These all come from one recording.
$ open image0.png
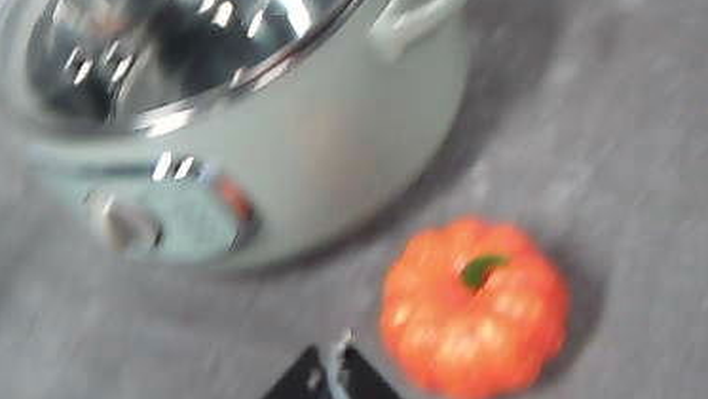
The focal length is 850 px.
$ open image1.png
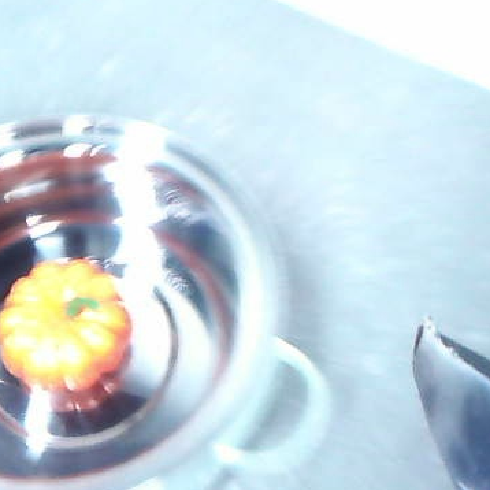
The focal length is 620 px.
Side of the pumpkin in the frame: left.
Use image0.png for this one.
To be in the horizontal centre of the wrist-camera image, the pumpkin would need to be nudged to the left.
